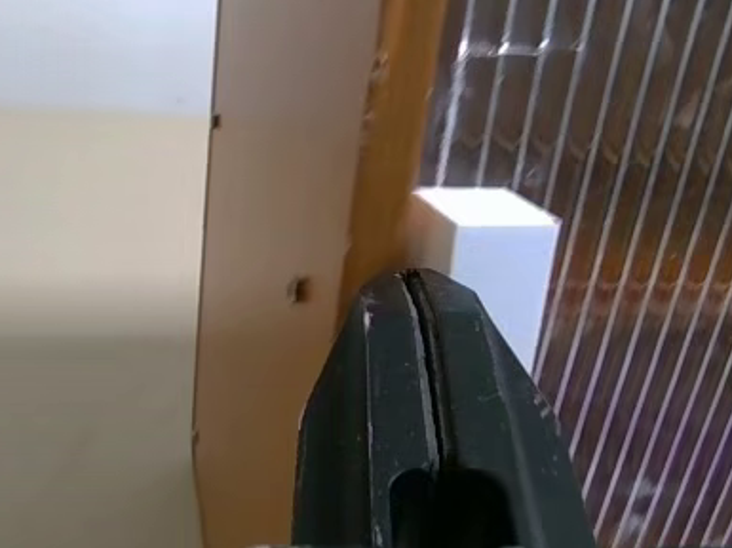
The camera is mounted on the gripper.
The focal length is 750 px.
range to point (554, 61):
116 mm.
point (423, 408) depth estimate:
73 mm.
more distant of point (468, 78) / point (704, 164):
Point (704, 164).
